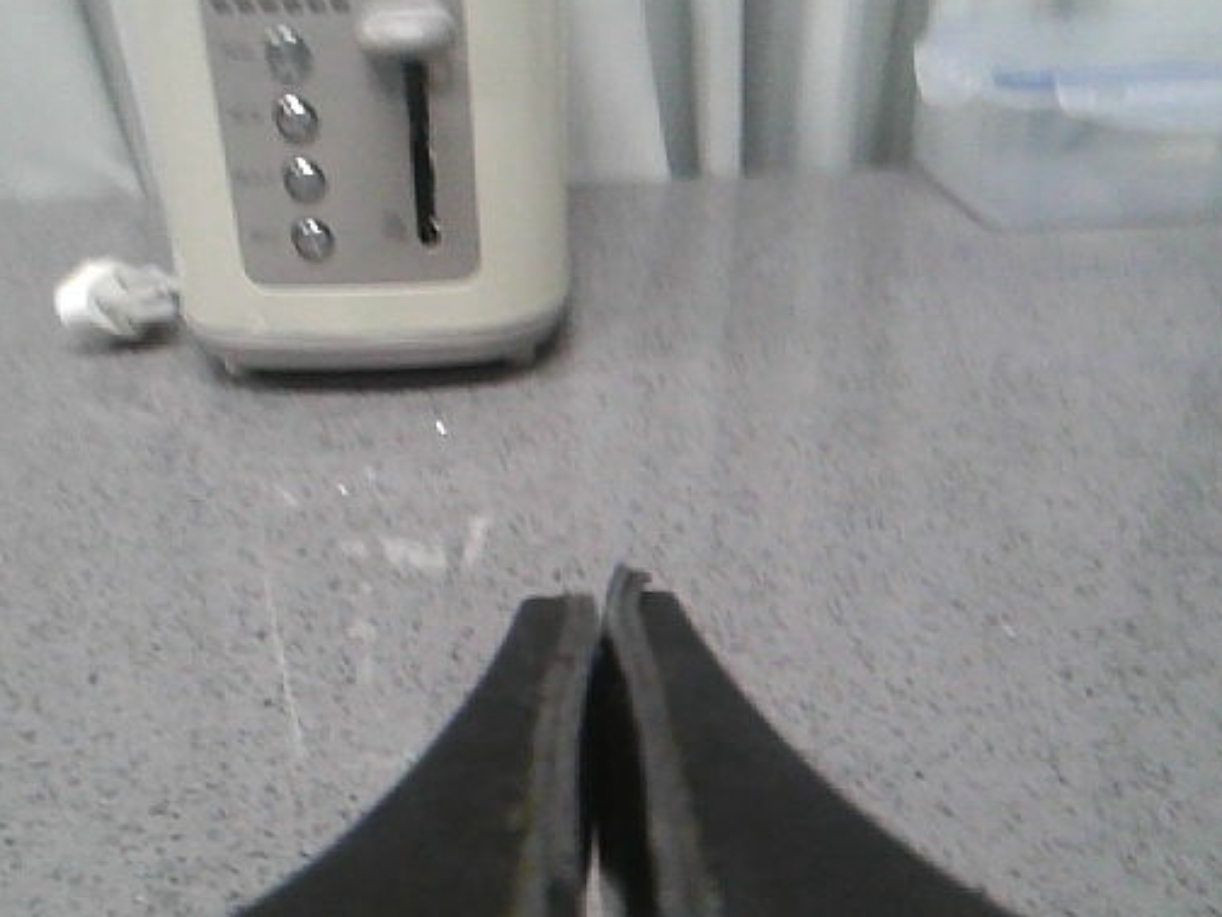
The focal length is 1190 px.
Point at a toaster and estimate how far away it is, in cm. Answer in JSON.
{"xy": [343, 32], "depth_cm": 38.4}
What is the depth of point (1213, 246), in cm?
57.7
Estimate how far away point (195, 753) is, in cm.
28.7
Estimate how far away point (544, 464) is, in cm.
40.4
